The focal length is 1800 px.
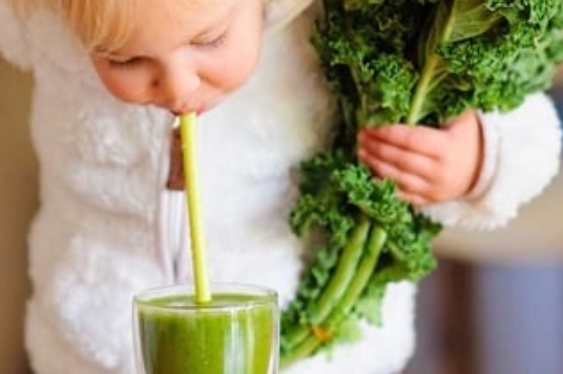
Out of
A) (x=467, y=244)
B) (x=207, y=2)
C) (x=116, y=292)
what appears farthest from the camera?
(x=467, y=244)

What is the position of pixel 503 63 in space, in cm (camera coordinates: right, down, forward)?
(12, -7, 101)

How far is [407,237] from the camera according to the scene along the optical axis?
1102 millimetres

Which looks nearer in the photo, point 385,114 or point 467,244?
point 385,114

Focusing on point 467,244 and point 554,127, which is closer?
point 554,127

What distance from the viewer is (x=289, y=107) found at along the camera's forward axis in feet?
3.92

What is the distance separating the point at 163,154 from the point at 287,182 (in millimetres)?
88

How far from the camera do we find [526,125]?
1.15 metres

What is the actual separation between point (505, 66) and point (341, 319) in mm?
208

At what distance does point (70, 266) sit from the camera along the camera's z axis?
4.00 feet

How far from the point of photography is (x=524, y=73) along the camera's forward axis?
1095 millimetres

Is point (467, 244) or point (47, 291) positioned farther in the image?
point (467, 244)

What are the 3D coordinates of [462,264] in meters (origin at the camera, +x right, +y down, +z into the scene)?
(0.25, 0.11, 2.54)

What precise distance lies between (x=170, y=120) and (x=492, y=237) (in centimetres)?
112

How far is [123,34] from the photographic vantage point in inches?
39.4

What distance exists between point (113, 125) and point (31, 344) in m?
0.18

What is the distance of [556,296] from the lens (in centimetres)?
274

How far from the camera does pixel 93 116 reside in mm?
1193

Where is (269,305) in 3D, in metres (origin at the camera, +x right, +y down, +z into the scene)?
(-0.01, 0.06, 0.97)

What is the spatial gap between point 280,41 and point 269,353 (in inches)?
11.2

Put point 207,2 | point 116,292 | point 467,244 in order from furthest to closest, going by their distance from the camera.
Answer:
point 467,244, point 116,292, point 207,2

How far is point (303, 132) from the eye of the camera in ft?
3.94

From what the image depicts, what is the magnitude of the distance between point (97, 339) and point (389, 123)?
27 centimetres
